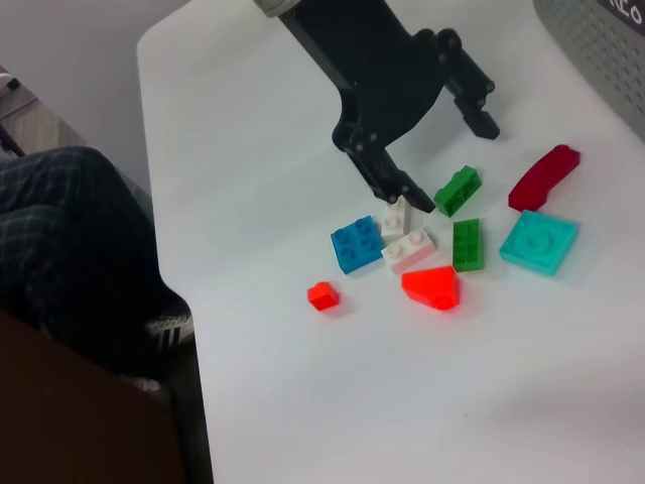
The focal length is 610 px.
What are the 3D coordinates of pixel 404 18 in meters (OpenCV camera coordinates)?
(0.065, -0.193, 0.526)

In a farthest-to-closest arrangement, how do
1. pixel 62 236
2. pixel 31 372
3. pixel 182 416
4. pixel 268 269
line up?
1. pixel 182 416
2. pixel 62 236
3. pixel 31 372
4. pixel 268 269

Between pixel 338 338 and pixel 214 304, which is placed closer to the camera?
pixel 338 338

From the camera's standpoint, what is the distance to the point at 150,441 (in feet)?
3.748

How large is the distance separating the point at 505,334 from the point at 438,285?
0.148ft

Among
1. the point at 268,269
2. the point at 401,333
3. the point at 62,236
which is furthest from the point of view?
the point at 62,236

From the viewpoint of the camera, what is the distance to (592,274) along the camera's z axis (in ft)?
1.096

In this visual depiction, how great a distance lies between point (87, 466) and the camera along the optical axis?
0.948 metres

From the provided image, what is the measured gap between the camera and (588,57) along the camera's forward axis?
1.211ft

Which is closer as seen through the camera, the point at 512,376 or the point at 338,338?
the point at 512,376

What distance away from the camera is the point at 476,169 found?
407mm

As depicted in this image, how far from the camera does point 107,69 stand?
0.801 m

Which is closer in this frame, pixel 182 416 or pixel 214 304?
pixel 214 304

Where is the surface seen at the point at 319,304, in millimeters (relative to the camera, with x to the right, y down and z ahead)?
(-6, 39, 398)

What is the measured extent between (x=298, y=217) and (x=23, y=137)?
227.0cm

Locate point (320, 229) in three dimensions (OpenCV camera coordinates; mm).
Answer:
(-6, -11, 444)

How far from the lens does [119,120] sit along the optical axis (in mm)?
863

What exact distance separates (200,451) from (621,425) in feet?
3.460

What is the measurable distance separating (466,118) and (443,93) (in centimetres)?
6.5

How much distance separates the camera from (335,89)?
52.0cm

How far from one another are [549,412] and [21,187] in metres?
1.133

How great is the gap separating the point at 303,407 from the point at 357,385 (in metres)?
0.037

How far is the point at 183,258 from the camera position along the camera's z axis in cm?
49.5
